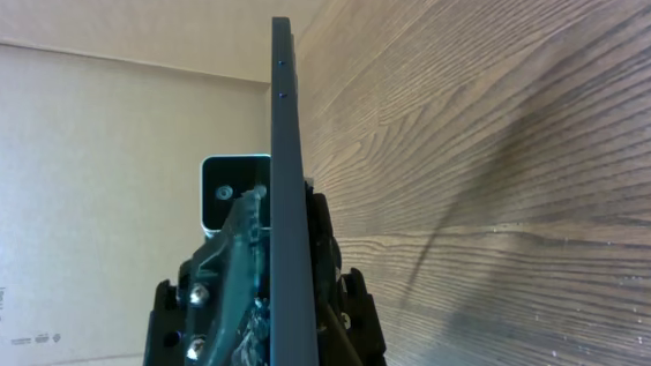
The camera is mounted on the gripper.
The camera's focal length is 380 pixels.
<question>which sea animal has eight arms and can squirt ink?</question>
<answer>an octopus has eight arms and can squirt ink.</answer>
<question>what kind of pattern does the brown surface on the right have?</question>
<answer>wavy dark wood grain lines</answer>
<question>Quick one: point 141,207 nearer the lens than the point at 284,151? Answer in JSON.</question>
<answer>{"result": false}</answer>
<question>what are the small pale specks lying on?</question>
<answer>the wood-grain surface</answer>
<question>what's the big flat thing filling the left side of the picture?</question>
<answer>it looks like a plain cardboard box or sheet of cardboard.</answer>
